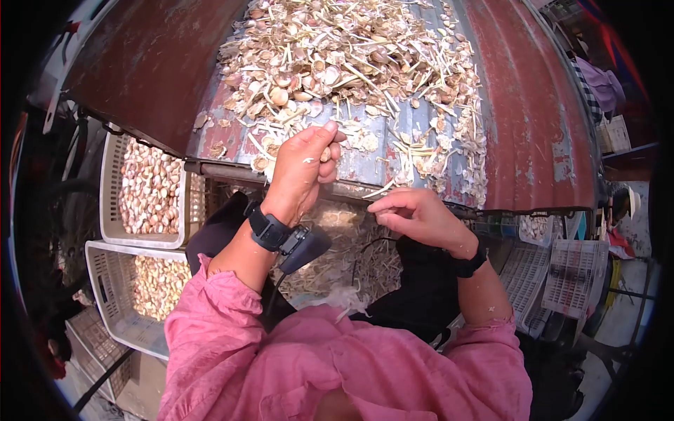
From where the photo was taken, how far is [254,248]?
221mm

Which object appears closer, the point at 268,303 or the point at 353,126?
the point at 268,303

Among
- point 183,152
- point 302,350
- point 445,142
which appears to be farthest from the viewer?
point 445,142

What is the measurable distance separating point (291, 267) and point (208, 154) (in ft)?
0.73

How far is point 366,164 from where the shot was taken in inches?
13.24

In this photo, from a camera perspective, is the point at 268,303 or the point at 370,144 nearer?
the point at 268,303

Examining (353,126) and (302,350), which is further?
(353,126)

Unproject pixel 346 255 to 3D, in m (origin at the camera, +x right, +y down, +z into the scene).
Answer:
(0.026, 0.129, 0.608)

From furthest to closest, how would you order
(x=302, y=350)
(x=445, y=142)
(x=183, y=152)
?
(x=445, y=142) → (x=183, y=152) → (x=302, y=350)

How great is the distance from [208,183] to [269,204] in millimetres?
483

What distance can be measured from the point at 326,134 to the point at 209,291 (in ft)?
0.75

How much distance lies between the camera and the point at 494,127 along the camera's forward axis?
358 millimetres

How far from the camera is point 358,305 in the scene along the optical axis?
36.8 cm

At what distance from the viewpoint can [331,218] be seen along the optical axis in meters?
0.58

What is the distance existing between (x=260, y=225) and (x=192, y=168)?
20.9cm

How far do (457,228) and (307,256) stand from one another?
0.607 ft

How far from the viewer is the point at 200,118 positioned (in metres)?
0.29

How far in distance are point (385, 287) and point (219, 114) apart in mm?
736

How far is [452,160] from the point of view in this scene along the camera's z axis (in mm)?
374

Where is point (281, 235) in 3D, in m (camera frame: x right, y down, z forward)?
(-0.059, 0.027, 0.224)

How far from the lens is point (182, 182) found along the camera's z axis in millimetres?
398

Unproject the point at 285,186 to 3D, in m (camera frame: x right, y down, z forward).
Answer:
(-0.053, -0.024, 0.216)

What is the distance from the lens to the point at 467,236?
23.1 cm
